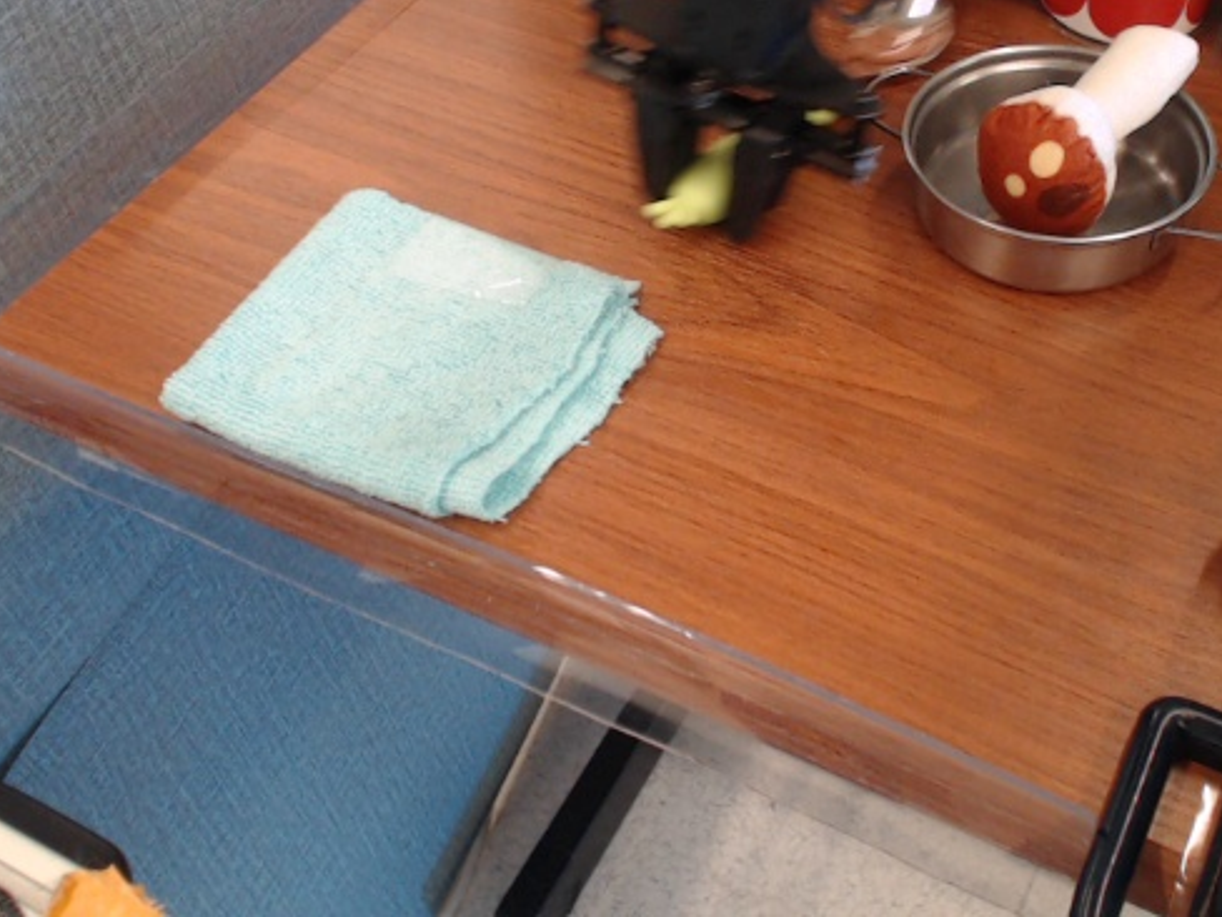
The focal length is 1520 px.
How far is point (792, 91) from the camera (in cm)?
46.4
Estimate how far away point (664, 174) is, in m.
0.51
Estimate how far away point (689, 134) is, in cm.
51.9
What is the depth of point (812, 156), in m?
0.48
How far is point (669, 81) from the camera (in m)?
0.49
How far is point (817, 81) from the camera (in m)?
0.47
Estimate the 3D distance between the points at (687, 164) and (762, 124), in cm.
6.1
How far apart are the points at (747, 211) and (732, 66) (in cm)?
5.4
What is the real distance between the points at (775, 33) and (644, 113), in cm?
5.3
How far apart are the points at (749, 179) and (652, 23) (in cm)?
5.8
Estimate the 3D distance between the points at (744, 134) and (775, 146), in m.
0.01
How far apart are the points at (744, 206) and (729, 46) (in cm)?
5.9
